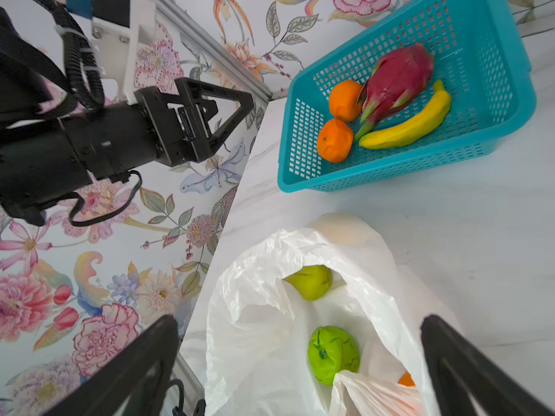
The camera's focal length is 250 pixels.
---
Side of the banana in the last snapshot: right.
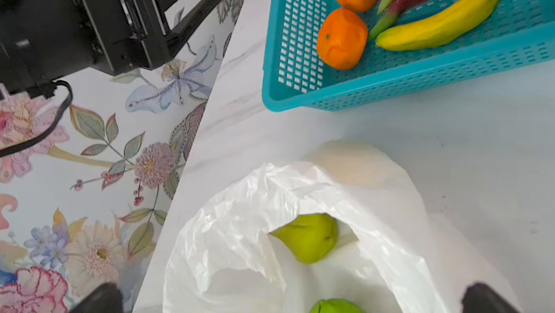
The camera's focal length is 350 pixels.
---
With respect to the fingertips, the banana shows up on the right side of the frame.
